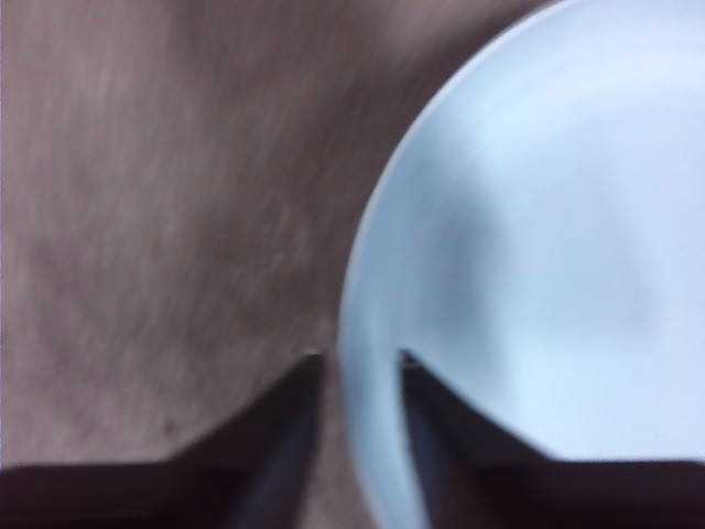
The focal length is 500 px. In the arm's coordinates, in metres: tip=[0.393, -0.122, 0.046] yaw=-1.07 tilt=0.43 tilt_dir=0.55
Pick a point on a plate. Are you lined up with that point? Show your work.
Plate: at (530, 254)
Spot straight below the gripper: (366, 375)
Offset right in the image ≈ 0.051 m
Offset up in the image ≈ 0.035 m
Image right, in the arm's axes = (cos(yaw), sin(yaw)) = (cos(-1.07), sin(-1.07)) = (0.480, -0.877)
Image up, in the arm's axes = (-sin(yaw), cos(yaw)) = (0.877, 0.480)
Move = offset right × image right + offset up × image up = 0.051 × (0.480, -0.877) + 0.035 × (0.877, 0.480) = (0.055, -0.028) m
Goal = tip + move = (0.393, -0.122) + (0.055, -0.028) = (0.448, -0.150) m
Length of the move = √(0.055² + (-0.028)²) = 0.062 m
Lined up (within 0.02 m)? 0.062 ≥ 0.02, so no
